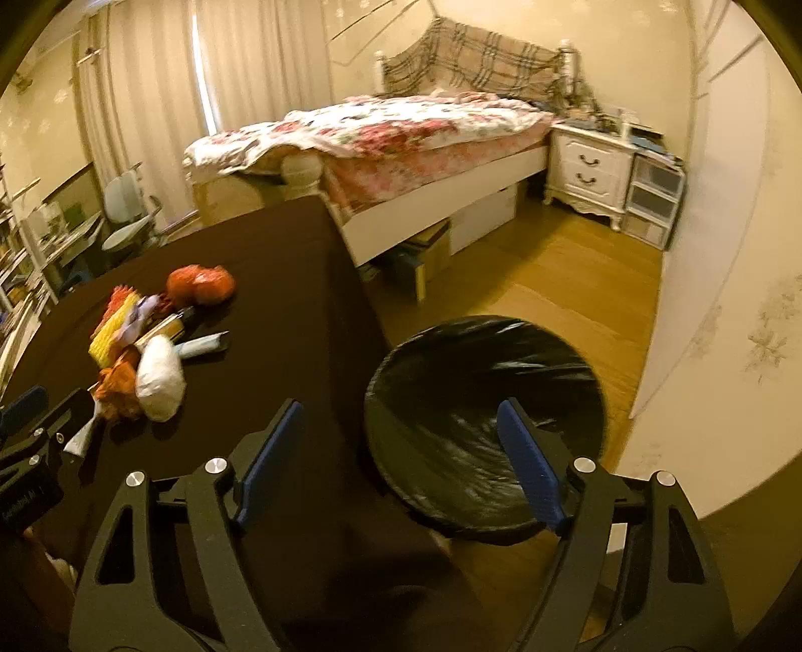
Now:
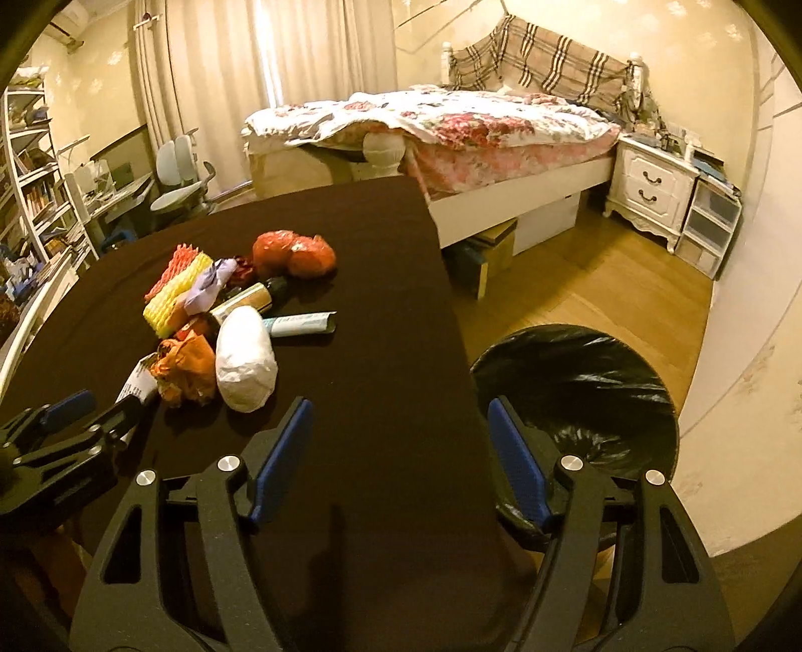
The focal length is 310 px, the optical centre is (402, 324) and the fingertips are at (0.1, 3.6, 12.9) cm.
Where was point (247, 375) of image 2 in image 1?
[155, 389]
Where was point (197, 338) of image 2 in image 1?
[123, 364]
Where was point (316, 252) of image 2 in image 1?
[215, 281]
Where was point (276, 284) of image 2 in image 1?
[187, 313]
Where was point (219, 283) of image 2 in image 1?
[142, 317]
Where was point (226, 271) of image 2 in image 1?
[149, 306]
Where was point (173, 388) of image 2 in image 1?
[111, 408]
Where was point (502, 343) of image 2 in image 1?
[409, 341]
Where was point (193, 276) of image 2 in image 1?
[125, 314]
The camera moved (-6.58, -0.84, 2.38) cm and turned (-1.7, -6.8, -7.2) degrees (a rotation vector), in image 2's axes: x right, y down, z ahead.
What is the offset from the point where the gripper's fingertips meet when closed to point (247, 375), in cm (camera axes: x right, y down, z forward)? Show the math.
Match in image 1: (155, 389)
Lens distortion: too large to triangulate
Depth ~ 15.1 cm
Right of the camera ~ -8.4 cm
Down from the camera ~ 2.8 cm
Offset = (right, down, depth) - fingertips = (-8.4, 2.8, 15.1) - (0.1, 3.6, 12.9) = (-8.5, -0.8, 2.2) cm
Between the fingers? no
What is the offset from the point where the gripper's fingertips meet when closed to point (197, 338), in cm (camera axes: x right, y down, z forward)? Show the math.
Match in image 1: (123, 364)
Lens distortion: too large to triangulate
Depth ~ 16.0 cm
Right of the camera ~ -12.6 cm
Down from the camera ~ 0.9 cm
Offset = (right, down, depth) - fingertips = (-12.6, 0.9, 16.0) - (0.1, 3.6, 12.9) = (-12.7, -2.7, 3.1) cm
Between the fingers? no
